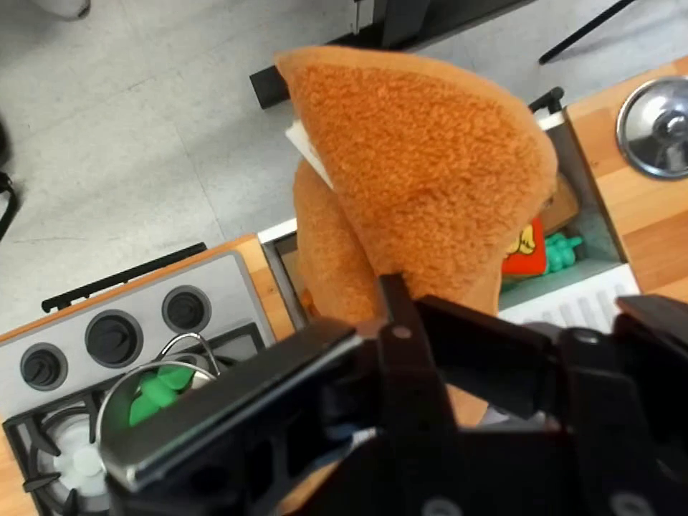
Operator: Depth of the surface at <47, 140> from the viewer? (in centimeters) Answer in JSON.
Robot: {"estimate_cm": 104.0}
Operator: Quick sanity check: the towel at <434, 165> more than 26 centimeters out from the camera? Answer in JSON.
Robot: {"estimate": false}
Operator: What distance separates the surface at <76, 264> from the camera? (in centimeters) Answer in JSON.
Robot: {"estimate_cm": 104.8}
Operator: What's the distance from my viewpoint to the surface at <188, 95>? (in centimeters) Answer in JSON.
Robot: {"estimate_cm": 102.3}
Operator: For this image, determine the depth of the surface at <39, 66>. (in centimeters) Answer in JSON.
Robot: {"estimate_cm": 103.2}
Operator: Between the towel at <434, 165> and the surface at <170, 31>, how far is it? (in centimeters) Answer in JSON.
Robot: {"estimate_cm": 102.1}
